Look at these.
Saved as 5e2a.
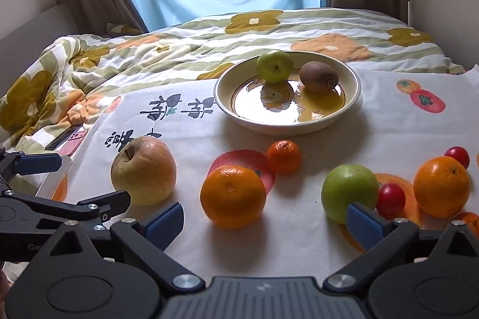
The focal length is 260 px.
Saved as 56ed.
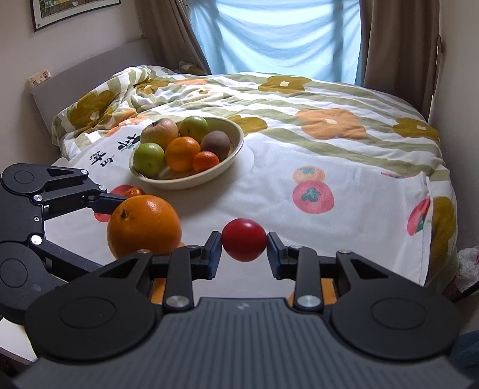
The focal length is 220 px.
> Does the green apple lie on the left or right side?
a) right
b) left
b
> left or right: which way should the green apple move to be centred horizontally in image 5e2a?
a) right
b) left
b
